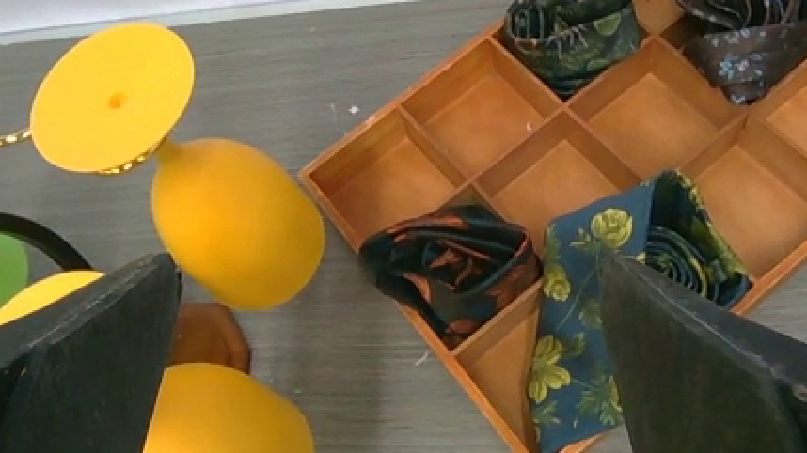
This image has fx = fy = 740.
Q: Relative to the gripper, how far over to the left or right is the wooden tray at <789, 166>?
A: Close to 255 mm to the right.
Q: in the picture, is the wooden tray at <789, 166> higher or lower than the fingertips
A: The wooden tray at <789, 166> is higher in the picture.
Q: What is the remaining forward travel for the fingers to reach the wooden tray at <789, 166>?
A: 230 mm forward.
